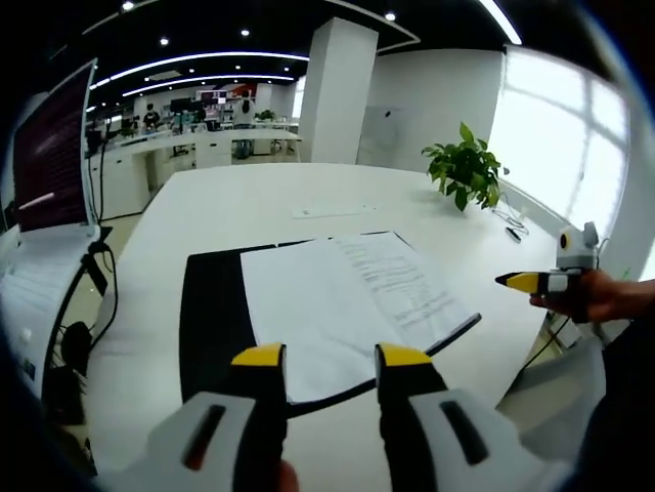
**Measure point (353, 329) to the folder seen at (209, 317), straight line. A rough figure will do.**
8 inches

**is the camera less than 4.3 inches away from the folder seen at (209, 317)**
no

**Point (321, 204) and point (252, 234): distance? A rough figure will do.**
10 inches

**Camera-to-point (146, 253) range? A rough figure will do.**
13 inches

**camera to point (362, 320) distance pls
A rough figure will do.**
12 inches

